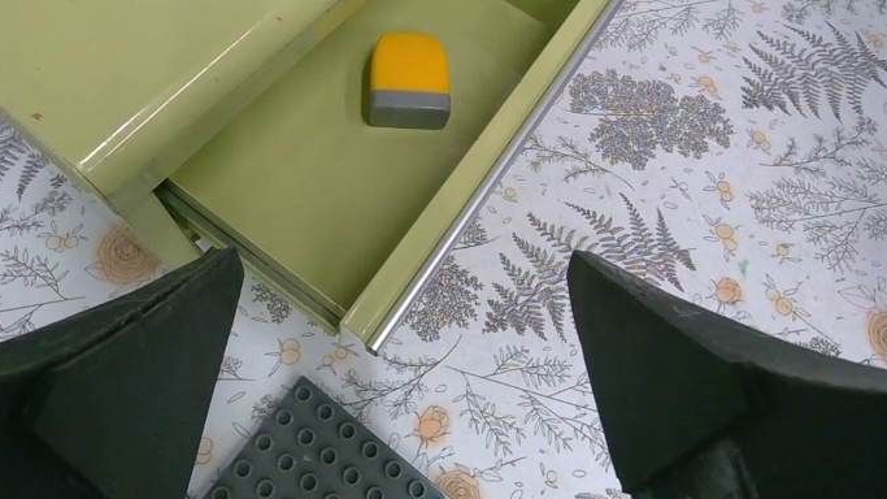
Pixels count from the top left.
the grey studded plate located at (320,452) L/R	left
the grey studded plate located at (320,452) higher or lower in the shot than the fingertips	lower
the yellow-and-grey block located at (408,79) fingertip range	171mm
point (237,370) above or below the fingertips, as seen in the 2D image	below
